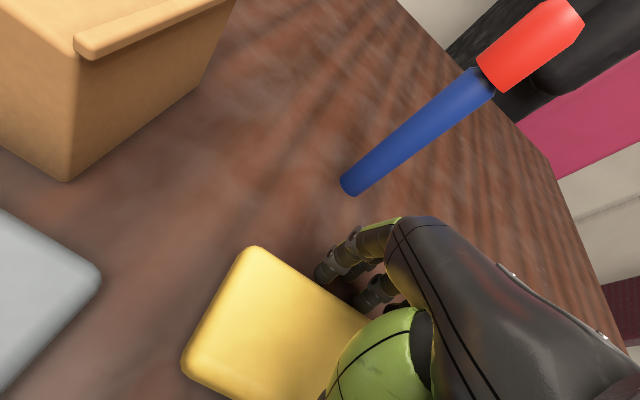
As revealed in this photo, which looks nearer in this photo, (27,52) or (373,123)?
(27,52)

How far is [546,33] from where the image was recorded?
0.538ft

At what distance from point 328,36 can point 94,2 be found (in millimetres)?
349

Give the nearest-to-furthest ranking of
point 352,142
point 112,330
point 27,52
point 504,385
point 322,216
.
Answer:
point 504,385, point 27,52, point 112,330, point 322,216, point 352,142

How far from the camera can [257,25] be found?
325 millimetres

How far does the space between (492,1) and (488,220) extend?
4.846 ft

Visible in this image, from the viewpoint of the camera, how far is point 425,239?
0.377 feet

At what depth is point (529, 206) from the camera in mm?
575

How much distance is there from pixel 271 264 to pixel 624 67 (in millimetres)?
1738

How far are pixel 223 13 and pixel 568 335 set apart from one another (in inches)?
8.19

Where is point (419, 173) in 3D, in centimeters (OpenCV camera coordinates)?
(11.9, -3.2, 38.0)

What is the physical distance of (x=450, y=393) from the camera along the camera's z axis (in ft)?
0.23

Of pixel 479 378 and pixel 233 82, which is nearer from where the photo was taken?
pixel 479 378

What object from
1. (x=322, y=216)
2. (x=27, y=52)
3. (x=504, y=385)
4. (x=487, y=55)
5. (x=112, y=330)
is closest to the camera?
(x=504, y=385)

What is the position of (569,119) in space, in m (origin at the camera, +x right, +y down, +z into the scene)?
(1.134, -0.366, 1.438)

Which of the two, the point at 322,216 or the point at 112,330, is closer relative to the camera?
the point at 112,330

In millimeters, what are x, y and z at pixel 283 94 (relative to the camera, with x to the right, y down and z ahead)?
(-34, -98, 294)

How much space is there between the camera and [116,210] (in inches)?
6.32

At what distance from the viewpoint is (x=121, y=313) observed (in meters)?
0.14

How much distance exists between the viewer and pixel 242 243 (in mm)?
194

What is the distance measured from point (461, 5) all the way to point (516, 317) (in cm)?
179.9

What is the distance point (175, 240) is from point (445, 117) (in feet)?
0.60

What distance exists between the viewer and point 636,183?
1804mm
